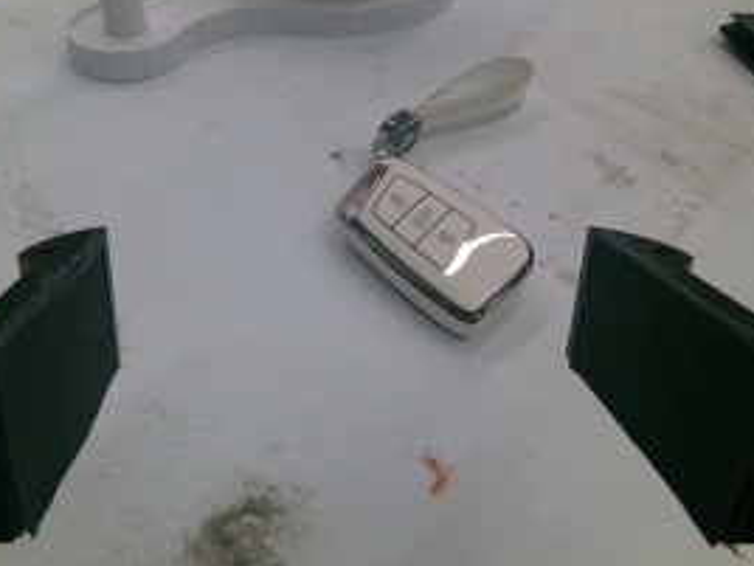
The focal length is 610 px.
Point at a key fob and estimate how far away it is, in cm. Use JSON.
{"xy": [445, 249], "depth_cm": 20.0}
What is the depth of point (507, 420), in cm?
17.8
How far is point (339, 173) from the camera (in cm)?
25.1
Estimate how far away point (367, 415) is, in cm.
17.8
